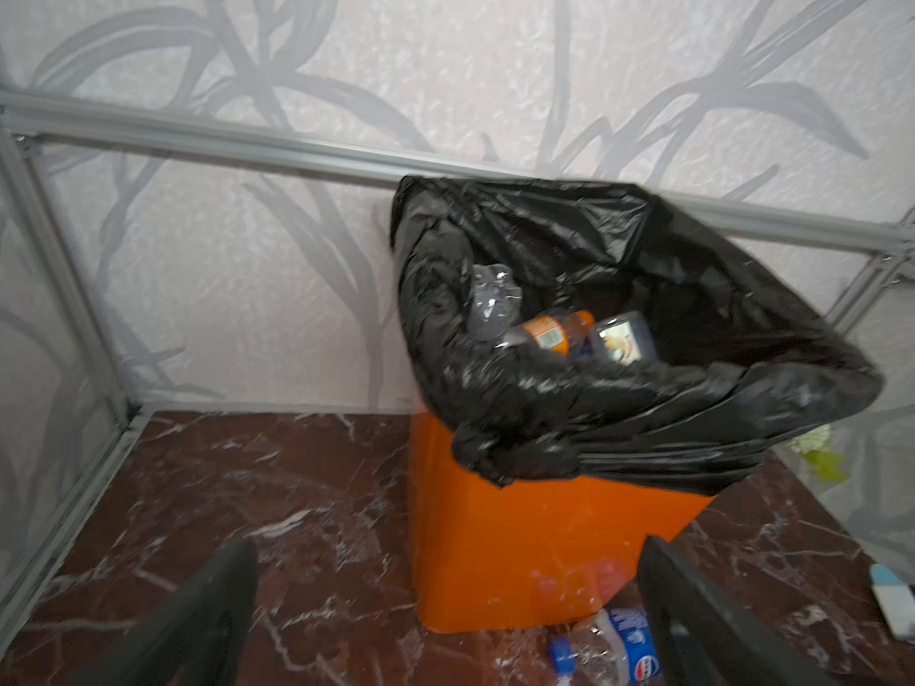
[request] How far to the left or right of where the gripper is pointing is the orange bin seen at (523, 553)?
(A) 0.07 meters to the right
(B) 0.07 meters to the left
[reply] (A)
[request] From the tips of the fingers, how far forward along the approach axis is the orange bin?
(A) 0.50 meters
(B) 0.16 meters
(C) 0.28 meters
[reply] (B)
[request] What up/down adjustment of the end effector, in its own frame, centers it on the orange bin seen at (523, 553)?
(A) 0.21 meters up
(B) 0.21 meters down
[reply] (B)
